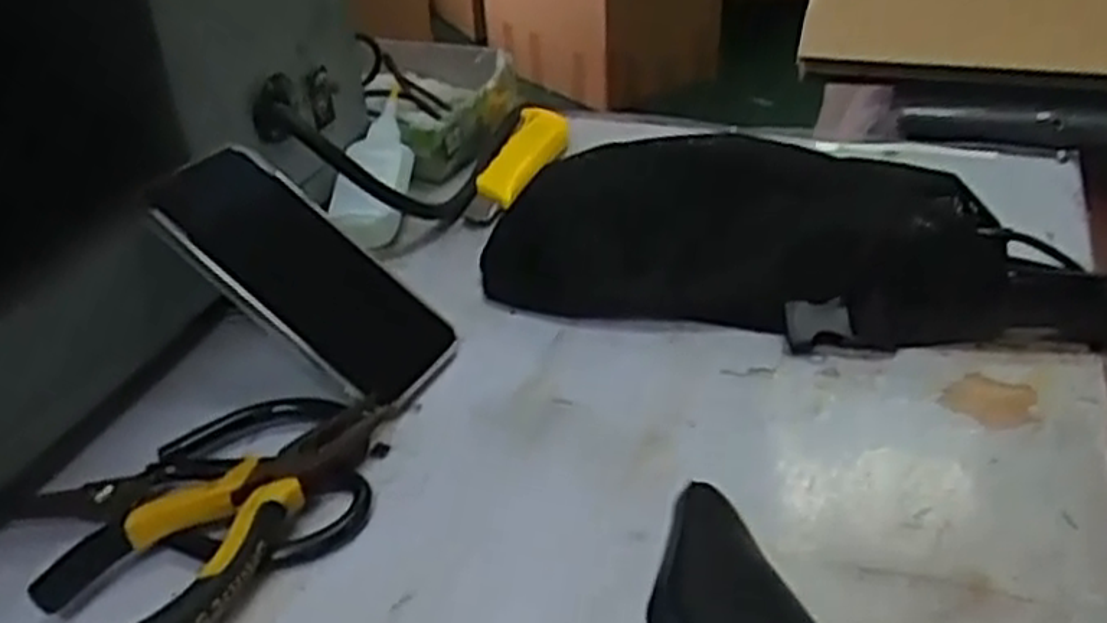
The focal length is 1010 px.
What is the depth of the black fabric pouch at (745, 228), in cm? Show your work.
Endpoints: (501, 218), (1007, 270)
Real span ~ 27.6 cm
Span in the image = sqrt((1007 - 501)**2 + (270 - 218)**2) = 509 px
Distance from the camera = focal length * real span / span in the image = 1010 * 27.6 / 509 = 54.8 cm
